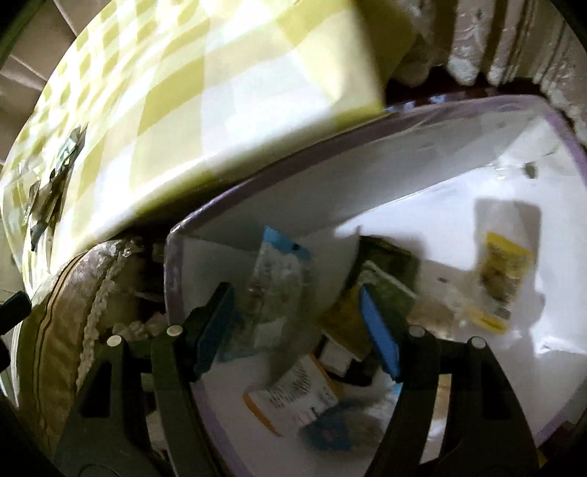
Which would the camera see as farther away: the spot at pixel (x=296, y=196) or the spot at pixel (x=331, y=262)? the spot at pixel (x=331, y=262)
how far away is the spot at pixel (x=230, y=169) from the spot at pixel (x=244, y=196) 2.4 centimetres
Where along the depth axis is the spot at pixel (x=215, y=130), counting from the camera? 9.4 centimetres
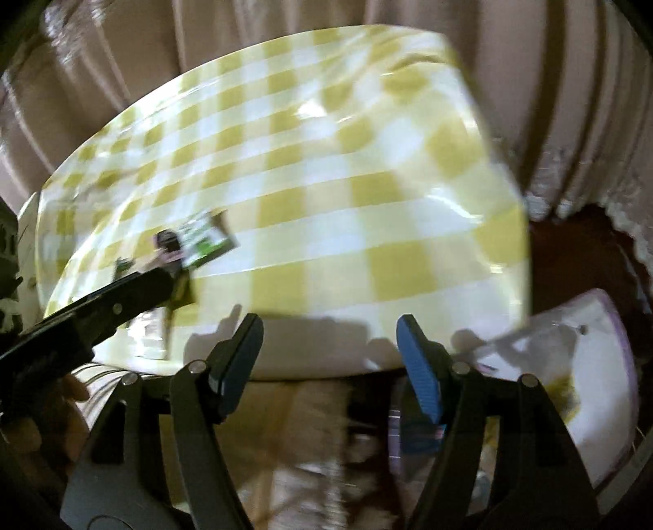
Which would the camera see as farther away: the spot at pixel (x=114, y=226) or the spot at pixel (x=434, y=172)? the spot at pixel (x=114, y=226)
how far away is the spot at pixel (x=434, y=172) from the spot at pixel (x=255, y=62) 46.0 centimetres
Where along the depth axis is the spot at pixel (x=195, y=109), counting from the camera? 43.5 centimetres
